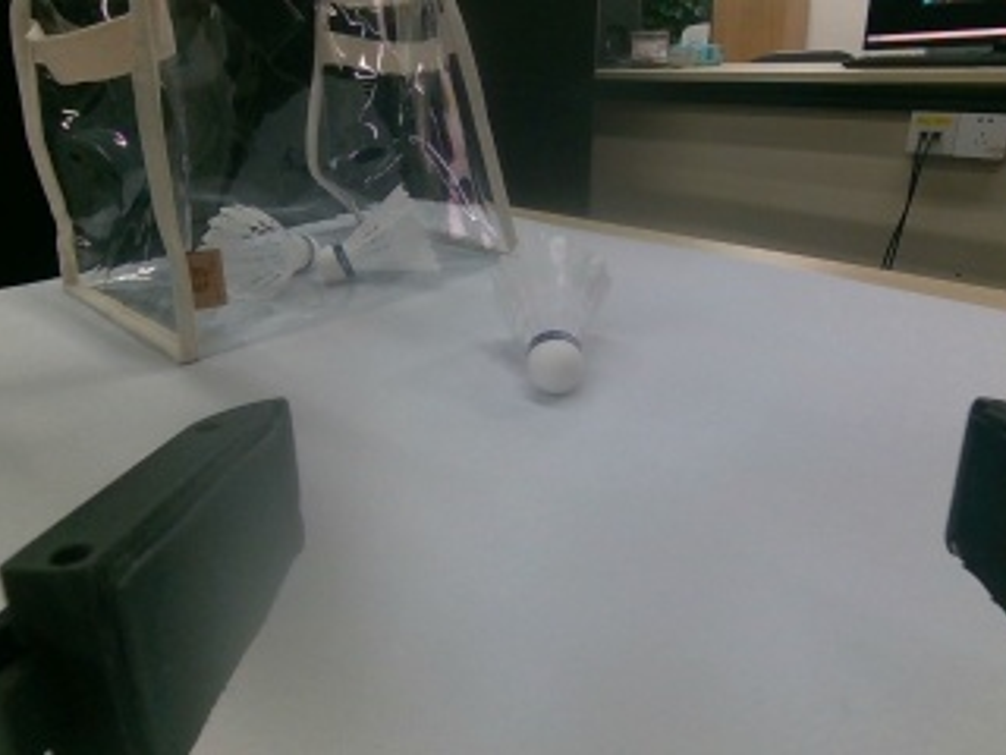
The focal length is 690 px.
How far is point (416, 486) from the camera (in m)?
0.255
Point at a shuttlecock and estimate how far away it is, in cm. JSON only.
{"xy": [551, 278], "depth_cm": 33.2}
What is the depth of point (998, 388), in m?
0.307
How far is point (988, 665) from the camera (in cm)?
17.4
